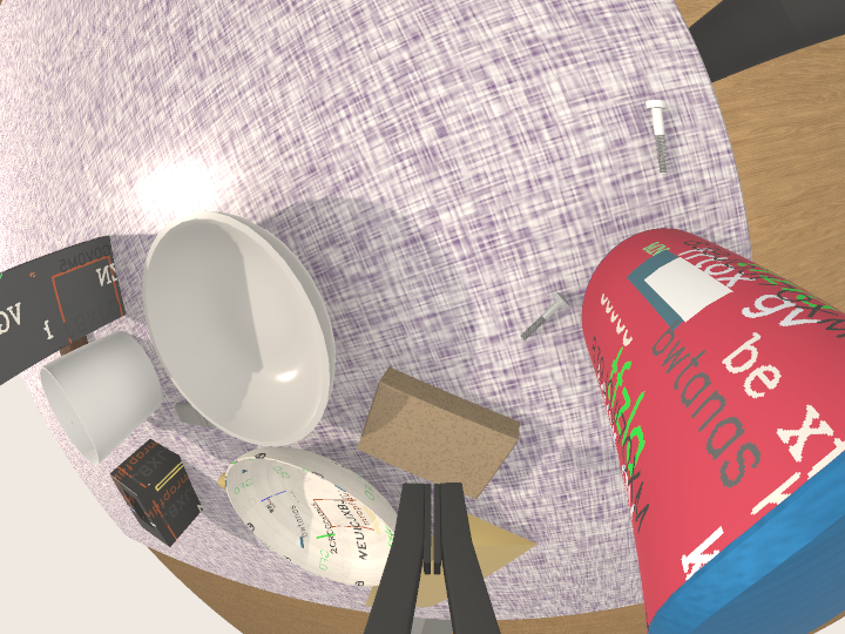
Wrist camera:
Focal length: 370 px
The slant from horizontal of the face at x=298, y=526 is 37 deg.
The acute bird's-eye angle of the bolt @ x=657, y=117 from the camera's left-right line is 81 deg.
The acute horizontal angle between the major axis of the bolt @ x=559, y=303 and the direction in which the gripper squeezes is 51 deg.
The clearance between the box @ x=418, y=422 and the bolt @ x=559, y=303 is 0.039 metres.
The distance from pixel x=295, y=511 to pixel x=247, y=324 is 0.142 metres.
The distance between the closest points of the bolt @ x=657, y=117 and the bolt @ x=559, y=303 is 0.060 metres.
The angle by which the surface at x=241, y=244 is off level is 36 deg.
